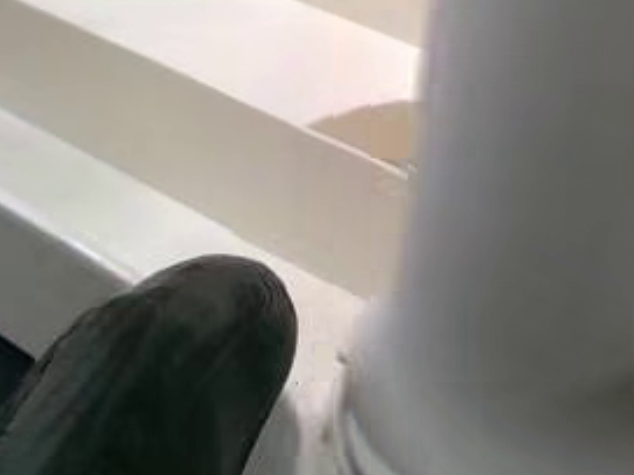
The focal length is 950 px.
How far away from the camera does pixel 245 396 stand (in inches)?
3.42

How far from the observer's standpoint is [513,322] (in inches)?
3.17

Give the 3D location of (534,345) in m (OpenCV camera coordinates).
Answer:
(0.019, 0.009, 0.081)

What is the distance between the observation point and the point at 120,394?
0.233 feet

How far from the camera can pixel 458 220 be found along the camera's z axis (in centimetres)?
8.1

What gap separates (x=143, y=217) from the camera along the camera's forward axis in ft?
0.73

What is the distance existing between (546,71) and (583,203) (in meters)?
0.01

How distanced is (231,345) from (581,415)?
3.2 centimetres

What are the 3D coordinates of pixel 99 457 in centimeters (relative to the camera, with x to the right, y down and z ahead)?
(-1.4, 1.4, 6.6)

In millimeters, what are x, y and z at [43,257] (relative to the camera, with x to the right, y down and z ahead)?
(-38, 3, 144)

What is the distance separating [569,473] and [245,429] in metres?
0.03

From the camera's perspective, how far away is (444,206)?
0.270 feet

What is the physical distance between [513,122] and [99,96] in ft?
0.58

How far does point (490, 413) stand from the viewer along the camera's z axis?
85 mm

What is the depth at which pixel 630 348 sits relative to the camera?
8.0 cm

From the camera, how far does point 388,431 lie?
0.304 ft
